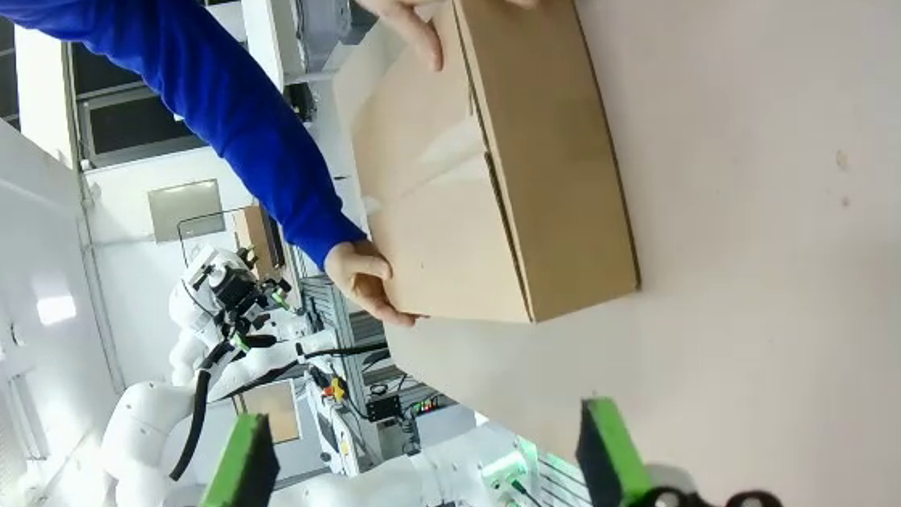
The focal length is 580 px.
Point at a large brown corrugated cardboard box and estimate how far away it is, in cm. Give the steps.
Pixel: (486, 164)
Edges: (449, 2), (520, 321)
Apparent size = sqrt((520 - 449)^2 + (321 - 2)^2) = 327 px
True size: about 23.4 cm
Depth = focal length * true size / apparent size = 580 * 23.4 / 327 = 41.5 cm
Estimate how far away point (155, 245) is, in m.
5.19
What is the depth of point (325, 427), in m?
2.73
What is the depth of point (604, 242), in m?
0.41
